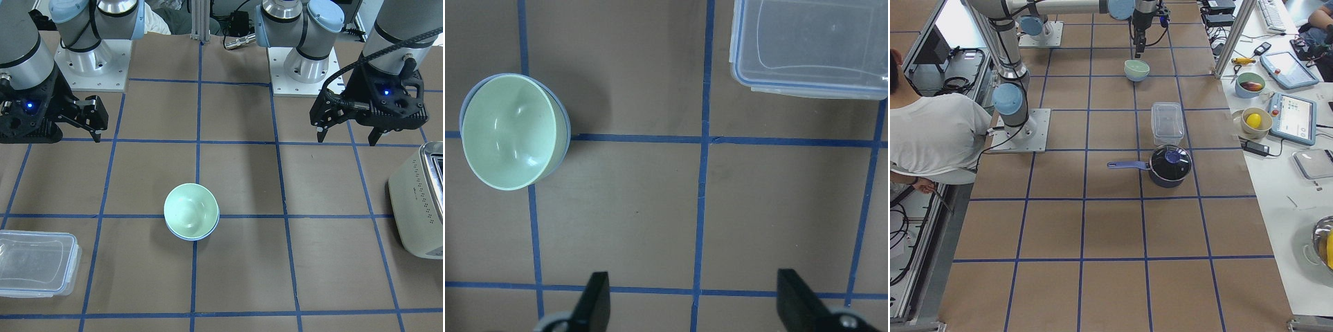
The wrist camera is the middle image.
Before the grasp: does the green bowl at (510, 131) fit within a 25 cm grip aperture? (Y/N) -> Y
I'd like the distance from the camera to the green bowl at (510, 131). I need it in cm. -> approx. 43.2 cm
